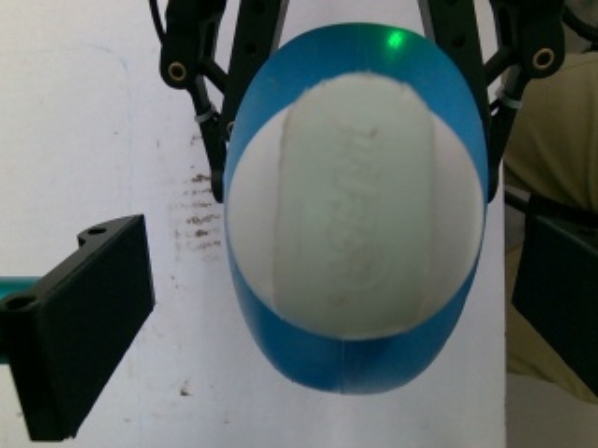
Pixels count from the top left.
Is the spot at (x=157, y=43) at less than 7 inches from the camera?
no

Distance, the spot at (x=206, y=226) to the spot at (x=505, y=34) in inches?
10.4

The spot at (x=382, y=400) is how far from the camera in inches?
12.8

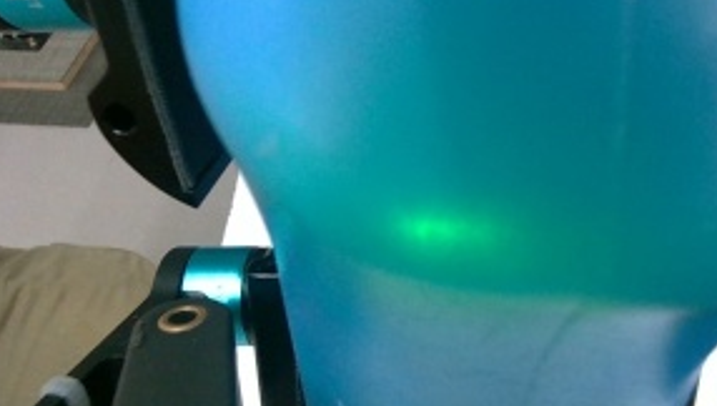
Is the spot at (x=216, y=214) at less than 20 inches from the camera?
no

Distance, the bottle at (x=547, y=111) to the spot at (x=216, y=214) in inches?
43.9

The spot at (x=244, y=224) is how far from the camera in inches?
12.9

